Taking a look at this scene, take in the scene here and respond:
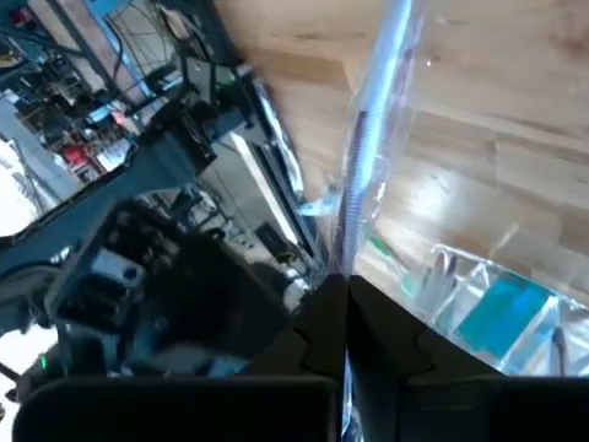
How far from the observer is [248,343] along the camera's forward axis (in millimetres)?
154

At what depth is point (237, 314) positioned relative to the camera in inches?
6.36

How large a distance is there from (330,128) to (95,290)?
327 mm

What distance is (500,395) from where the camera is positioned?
36 mm

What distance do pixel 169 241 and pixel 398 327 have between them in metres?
0.133

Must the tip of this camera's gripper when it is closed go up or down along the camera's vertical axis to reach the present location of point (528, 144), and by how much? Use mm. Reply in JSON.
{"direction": "up", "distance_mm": 69}

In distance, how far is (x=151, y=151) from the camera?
1.585 feet

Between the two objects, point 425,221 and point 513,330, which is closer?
point 513,330

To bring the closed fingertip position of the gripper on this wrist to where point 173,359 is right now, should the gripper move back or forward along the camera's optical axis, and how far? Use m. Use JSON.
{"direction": "forward", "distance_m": 0.053}

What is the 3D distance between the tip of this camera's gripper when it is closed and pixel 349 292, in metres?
0.021

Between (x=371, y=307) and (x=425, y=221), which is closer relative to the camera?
(x=371, y=307)

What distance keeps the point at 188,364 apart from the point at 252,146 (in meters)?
0.512

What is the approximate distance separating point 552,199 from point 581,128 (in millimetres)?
63

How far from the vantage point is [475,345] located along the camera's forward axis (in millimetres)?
350

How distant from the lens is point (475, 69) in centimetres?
24.1

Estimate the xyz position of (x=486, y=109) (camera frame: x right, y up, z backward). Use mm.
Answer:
(126, 73, -255)

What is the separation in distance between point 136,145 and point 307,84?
0.733 ft

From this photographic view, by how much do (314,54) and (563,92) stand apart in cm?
22.4

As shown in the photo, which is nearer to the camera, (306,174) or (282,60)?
(282,60)

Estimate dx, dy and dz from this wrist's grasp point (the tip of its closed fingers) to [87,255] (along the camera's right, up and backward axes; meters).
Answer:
(-0.099, 0.006, -0.056)

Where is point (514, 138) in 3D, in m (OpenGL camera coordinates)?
(0.144, 0.054, -0.251)

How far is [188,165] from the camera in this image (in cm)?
49.8

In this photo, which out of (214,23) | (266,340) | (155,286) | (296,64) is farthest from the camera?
(214,23)

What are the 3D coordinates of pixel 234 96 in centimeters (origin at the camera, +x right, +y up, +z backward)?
(-7.8, 16.4, -52.8)

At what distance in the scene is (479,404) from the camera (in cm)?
3.9

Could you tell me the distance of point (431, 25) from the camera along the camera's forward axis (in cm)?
24.6

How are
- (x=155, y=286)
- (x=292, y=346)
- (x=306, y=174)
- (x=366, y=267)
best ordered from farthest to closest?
(x=366, y=267) > (x=306, y=174) > (x=155, y=286) > (x=292, y=346)
